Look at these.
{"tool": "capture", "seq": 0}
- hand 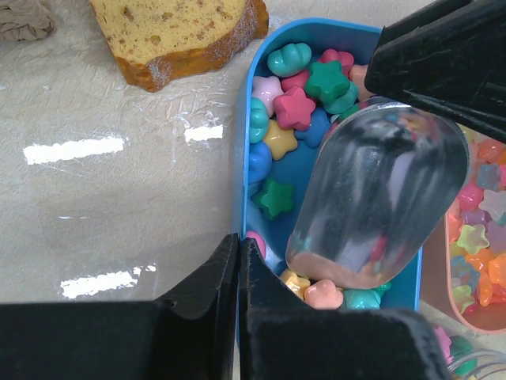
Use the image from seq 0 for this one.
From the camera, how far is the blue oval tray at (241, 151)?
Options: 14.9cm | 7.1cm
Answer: 14.9cm
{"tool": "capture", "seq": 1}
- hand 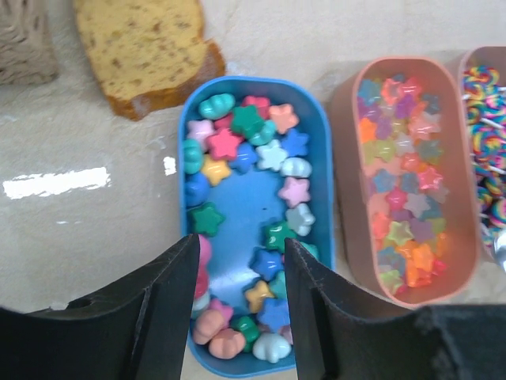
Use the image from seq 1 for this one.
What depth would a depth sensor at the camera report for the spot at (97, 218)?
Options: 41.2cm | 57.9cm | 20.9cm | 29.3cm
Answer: 20.9cm
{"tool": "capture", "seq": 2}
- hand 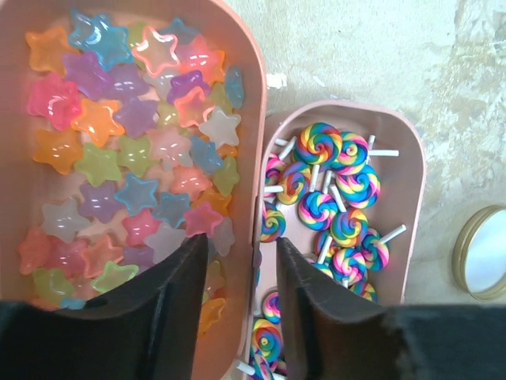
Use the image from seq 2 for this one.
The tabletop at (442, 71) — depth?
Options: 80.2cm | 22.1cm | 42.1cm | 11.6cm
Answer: 22.1cm
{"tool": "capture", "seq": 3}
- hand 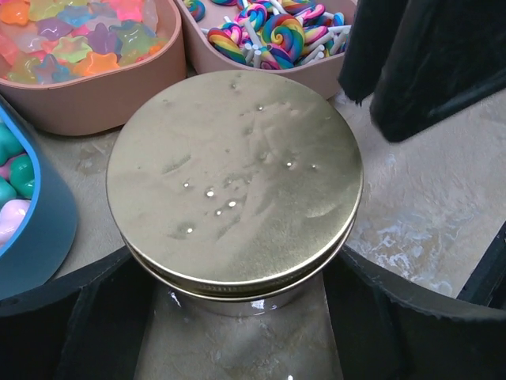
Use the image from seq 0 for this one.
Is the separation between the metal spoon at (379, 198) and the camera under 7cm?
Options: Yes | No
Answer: No
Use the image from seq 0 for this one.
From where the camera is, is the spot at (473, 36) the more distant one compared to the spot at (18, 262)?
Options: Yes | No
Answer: No
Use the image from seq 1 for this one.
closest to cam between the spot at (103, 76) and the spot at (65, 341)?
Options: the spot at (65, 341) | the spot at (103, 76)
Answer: the spot at (65, 341)
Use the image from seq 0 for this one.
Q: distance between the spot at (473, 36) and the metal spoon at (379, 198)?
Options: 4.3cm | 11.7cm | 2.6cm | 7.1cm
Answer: 7.1cm
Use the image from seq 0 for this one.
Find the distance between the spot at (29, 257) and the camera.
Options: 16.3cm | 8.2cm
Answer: 16.3cm
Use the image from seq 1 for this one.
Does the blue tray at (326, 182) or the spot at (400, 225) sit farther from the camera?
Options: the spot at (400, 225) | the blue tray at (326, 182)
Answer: the spot at (400, 225)
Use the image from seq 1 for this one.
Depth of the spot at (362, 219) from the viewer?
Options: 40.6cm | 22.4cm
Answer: 22.4cm
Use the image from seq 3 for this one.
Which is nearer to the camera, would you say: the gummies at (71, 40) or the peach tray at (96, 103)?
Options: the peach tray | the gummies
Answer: the peach tray
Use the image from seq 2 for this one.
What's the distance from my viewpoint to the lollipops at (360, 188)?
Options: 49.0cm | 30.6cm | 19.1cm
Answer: 19.1cm
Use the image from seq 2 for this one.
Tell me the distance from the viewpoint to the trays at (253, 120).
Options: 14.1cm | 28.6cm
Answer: 14.1cm
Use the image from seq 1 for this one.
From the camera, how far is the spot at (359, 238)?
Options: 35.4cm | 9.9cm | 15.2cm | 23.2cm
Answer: 23.2cm
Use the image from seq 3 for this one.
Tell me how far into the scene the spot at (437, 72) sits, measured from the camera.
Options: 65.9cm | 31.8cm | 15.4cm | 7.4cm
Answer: 7.4cm
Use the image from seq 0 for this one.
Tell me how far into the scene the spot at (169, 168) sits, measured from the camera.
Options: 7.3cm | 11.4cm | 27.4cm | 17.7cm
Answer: 17.7cm
